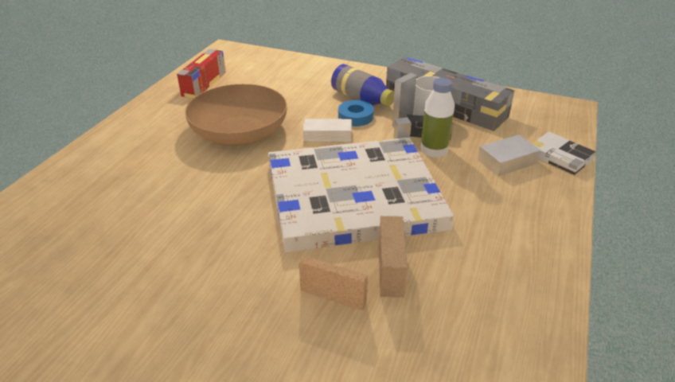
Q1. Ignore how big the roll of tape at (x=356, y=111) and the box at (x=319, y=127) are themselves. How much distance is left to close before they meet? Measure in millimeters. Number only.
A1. 15

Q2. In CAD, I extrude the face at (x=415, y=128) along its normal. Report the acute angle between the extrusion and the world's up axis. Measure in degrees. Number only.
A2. 90

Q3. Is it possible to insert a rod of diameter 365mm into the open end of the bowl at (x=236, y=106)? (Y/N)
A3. N

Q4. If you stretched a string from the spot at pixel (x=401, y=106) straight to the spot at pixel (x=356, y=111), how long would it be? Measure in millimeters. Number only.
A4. 107

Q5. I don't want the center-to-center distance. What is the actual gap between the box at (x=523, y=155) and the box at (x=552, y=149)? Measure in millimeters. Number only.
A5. 4

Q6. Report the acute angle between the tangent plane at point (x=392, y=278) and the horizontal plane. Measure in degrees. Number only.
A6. 90

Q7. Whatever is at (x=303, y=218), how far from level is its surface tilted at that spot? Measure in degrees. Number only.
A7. 0

